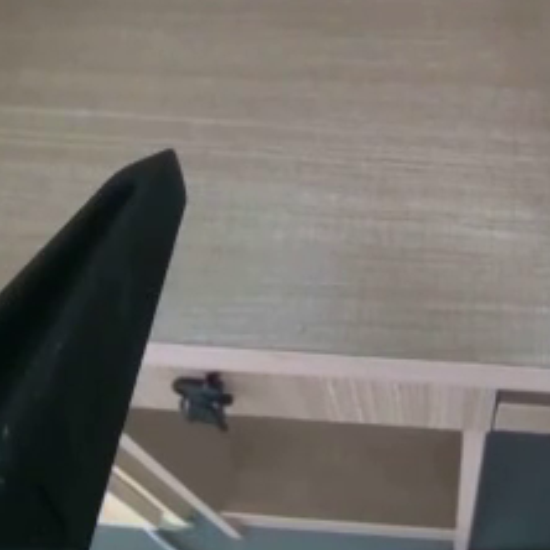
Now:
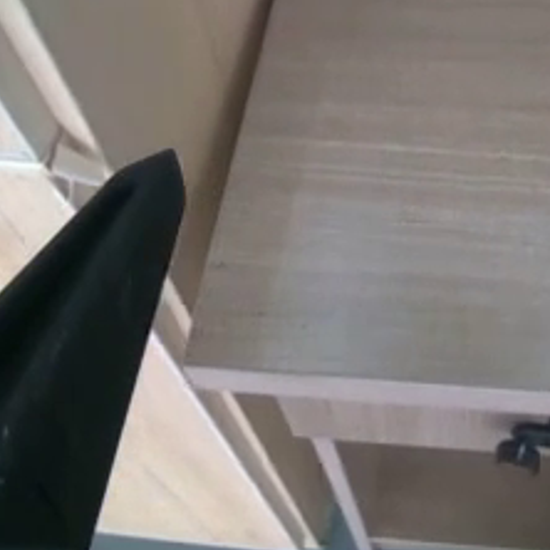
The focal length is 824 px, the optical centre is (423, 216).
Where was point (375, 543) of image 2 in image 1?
[231, 519]
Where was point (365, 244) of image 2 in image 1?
[30, 204]
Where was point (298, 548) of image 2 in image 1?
[154, 523]
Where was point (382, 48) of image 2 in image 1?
[95, 19]
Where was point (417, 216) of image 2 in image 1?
[86, 178]
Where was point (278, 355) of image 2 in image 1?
out of view
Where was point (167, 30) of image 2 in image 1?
out of view
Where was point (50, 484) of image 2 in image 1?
on the gripper
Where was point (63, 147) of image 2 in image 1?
out of view
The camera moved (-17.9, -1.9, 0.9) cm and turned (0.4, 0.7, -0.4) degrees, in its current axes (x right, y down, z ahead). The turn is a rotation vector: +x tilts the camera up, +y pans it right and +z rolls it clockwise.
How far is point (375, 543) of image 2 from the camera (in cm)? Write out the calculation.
In image 1: (231, 519)
Lens distortion: small
Corrected for the turn = (231, 519) rotated by (-0.4, -0.7, 0.4) degrees = (218, 525)
Parallax in x = 218 - 375 = -157 px
Pixels from centre = 218 - 423 = -205 px
Depth = (focal length * move right - pixels from centre * move ahead) / parallax = (824 * (-17.9) - (-205) * 0.9) / (-157) = (-14749.6 - (-184.5)) / (-157) = -14565.1 / (-157) = 92.8 cm
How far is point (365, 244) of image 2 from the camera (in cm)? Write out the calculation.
In image 1: (30, 204)
Lens distortion: small
Corrected for the turn = (30, 204) rotated by (-0.4, -0.7, 0.4) degrees = (18, 207)
Parallax in x = 18 - 365 = -347 px
Pixels from centre = 18 - 423 = -405 px
Depth = (focal length * move right - pixels from centre * move ahead) / parallax = (824 * (-17.9) - (-405) * 0.9) / (-347) = (-14749.6 - (-364.5)) / (-347) = -14385.1 / (-347) = 41.5 cm
